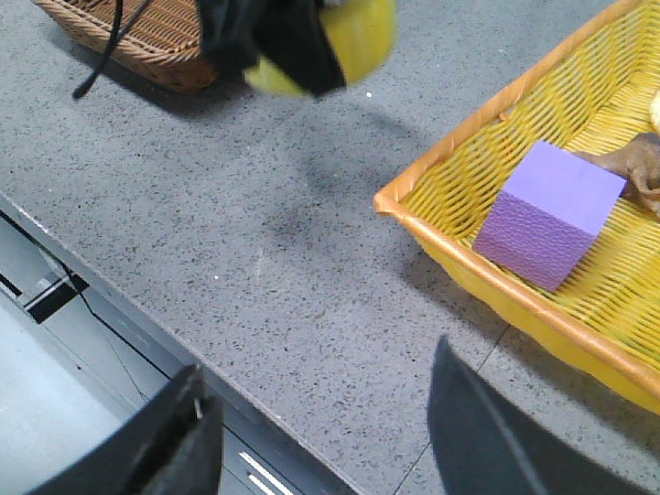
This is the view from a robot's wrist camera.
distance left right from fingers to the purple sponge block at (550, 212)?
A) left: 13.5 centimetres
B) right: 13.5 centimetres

B

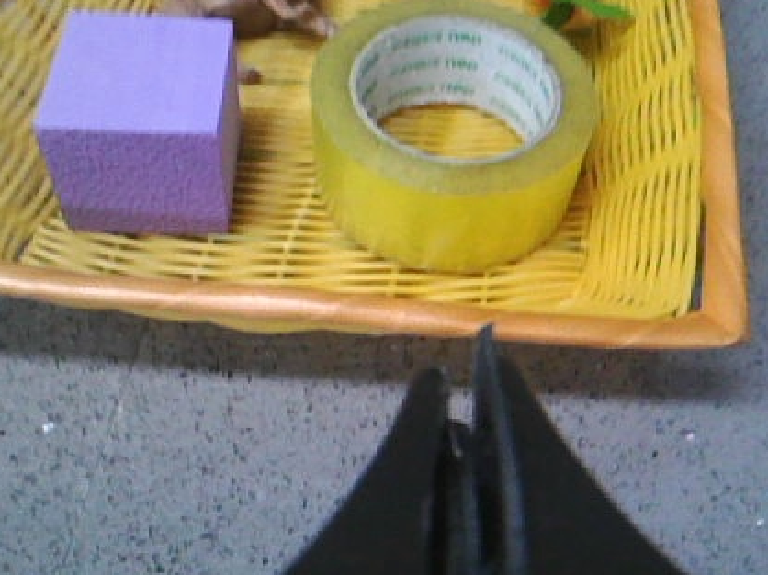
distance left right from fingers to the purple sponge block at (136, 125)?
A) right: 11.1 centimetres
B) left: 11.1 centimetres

B

